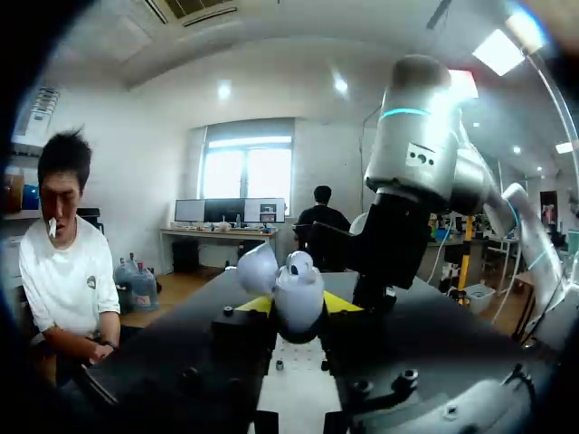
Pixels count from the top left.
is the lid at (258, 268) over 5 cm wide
Nope.
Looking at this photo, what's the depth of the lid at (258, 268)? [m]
Roughly 0.099 m from the viewpoint.
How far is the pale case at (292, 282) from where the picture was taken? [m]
I'd say 0.094 m.
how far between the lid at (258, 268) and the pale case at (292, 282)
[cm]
It comes to 2.0 cm.
